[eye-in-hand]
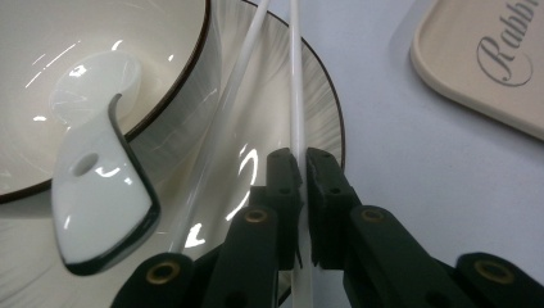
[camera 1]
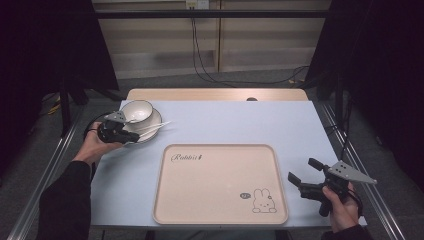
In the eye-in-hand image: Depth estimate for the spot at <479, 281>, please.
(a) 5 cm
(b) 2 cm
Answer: a
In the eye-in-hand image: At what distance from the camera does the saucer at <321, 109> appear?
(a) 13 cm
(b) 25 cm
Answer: a
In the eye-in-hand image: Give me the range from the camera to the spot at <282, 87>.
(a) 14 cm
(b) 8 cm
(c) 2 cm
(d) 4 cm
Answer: a
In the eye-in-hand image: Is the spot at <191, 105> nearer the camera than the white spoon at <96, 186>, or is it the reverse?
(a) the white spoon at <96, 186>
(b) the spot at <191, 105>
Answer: a
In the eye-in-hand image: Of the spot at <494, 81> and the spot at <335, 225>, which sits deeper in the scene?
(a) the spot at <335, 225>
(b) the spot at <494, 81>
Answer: b
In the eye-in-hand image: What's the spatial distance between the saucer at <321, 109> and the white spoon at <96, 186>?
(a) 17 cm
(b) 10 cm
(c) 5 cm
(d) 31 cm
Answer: b
